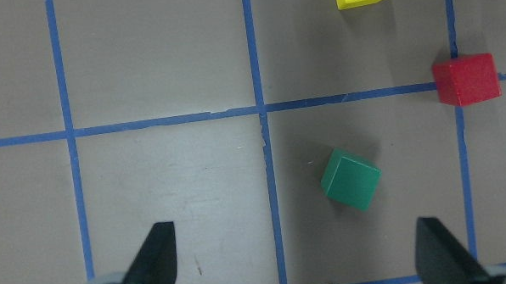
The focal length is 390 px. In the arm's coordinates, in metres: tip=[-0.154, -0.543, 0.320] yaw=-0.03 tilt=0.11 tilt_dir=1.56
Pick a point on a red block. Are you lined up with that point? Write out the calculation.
Red block: pixel (466, 79)
Going straight down, the gripper lands at: (275, 132)
Offset right in the image ≈ 0.209 m
Offset up in the image ≈ 0.061 m
Image right, in the arm's axes = (cos(yaw), sin(yaw)) = (cos(-0.03), sin(-0.03)) = (1.000, -0.030)
Image up, in the arm's axes = (-sin(yaw), cos(yaw)) = (0.030, 1.000)
Move = offset right · image right + offset up · image up = 0.209 · (1.000, -0.030) + 0.061 · (0.030, 1.000) = (0.211, 0.055) m
New position = tip + move = (-0.154, -0.543) + (0.211, 0.055) = (0.057, -0.488) m
Distance to move = √(0.211² + 0.055²) = 0.218 m
Lined up (within 0.02 m)? 0.218 ≥ 0.02, so no
